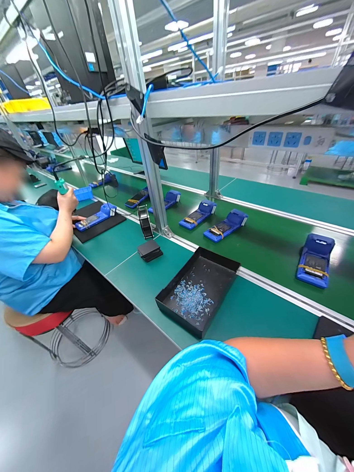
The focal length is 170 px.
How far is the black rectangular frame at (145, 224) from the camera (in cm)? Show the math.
Opposite edges: (141, 205), (149, 239)
Real size ~ 15.8 cm
Size in pixels = sqrt((149 - 141)**2 + (239 - 205)**2) = 35 px
Depth = focal length * real size / size in pixels = 170 * 15.8 / 35 = 76.7 cm
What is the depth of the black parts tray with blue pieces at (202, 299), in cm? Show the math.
Opposite edges: (216, 253), (176, 323)
Real size ~ 26.2 cm
Size in pixels = sqrt((216 - 176)**2 + (323 - 253)**2) = 81 px
Depth = focal length * real size / size in pixels = 170 * 26.2 / 81 = 55.0 cm
